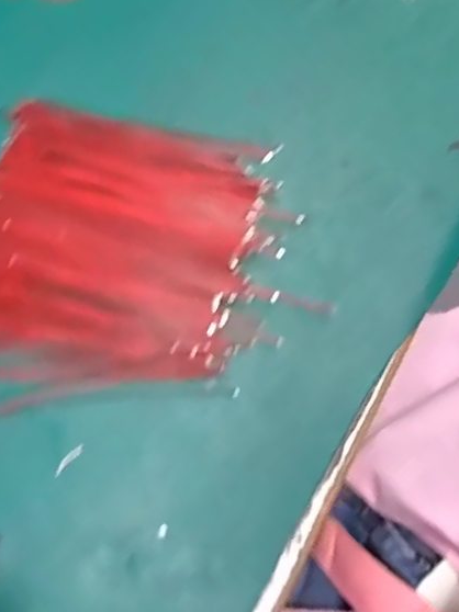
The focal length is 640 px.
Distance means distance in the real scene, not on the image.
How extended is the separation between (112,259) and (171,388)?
0.068 meters

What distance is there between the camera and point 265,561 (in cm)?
28.1

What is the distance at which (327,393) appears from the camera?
297 millimetres

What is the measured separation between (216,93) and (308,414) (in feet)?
0.583

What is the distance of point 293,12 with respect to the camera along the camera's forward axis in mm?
352

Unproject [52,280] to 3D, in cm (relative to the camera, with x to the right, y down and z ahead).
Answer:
(-8.5, -1.2, 30.1)

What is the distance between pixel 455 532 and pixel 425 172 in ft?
0.635

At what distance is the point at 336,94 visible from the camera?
0.344 metres

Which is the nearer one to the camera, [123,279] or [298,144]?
[123,279]

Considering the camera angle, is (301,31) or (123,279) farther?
(301,31)

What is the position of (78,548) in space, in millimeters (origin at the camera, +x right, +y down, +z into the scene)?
(-68, 109, 285)

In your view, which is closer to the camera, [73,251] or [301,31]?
[73,251]

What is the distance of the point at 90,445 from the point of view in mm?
293

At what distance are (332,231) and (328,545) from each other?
21.9 cm

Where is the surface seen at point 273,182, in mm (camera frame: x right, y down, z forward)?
(22, -63, 327)

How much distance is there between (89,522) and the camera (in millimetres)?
287

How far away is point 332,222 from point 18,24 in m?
0.208

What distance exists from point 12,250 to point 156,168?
83 millimetres

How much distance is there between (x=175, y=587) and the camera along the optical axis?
0.920 feet

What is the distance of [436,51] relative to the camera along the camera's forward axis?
0.349 m

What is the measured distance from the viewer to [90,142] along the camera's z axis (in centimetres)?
32.2
